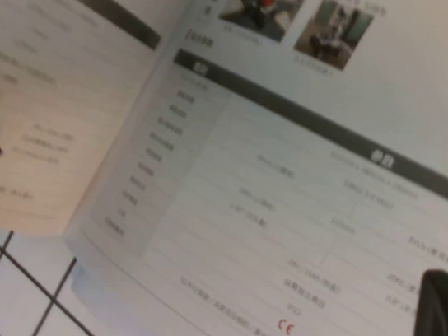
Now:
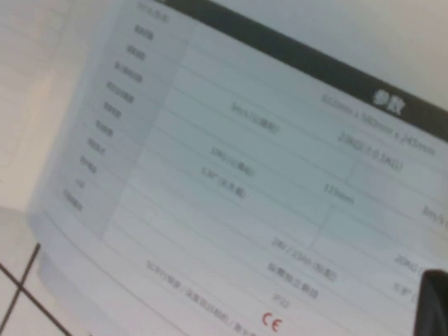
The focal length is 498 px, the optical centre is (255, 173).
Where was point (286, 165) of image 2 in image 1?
[301, 202]
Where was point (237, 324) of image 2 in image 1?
[257, 329]
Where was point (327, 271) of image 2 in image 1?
[333, 285]
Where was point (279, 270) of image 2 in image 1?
[293, 285]
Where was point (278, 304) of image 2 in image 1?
[292, 312]
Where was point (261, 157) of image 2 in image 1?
[281, 196]
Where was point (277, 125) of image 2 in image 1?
[295, 172]
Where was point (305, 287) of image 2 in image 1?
[314, 298]
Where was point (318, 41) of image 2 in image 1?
[328, 111]
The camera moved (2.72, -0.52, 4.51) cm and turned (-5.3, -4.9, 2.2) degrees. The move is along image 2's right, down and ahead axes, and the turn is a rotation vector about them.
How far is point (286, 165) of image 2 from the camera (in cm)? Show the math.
Match in image 1: (301, 202)
Lens distortion: small
With the camera's turn undone = (301, 202) rotated by (5.3, 4.9, -2.2) degrees = (345, 153)
Shift in x = 345 - 286 = 59 px
Pixels from centre = 345 - 255 = 90 px
Depth = (focal length × move right - pixels from centre × move ahead) / shift = (498 × 2.72 - 90 × 4.51) / 59 = (1354.56 - 405.9) / 59 = 948.66 / 59 = 16.1 cm
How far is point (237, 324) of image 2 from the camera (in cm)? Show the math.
Match in image 1: (257, 329)
Lens distortion: small
With the camera's turn undone = (257, 329) rotated by (5.3, 4.9, -2.2) degrees = (304, 279)
Shift in x = 304 - 237 = 67 px
Pixels from centre = 304 - 255 = 49 px
Depth = (focal length × move right - pixels from centre × move ahead) / shift = (498 × 2.72 - 49 × 4.51) / 67 = (1354.56 - 220.99) / 67 = 1133.57 / 67 = 16.9 cm
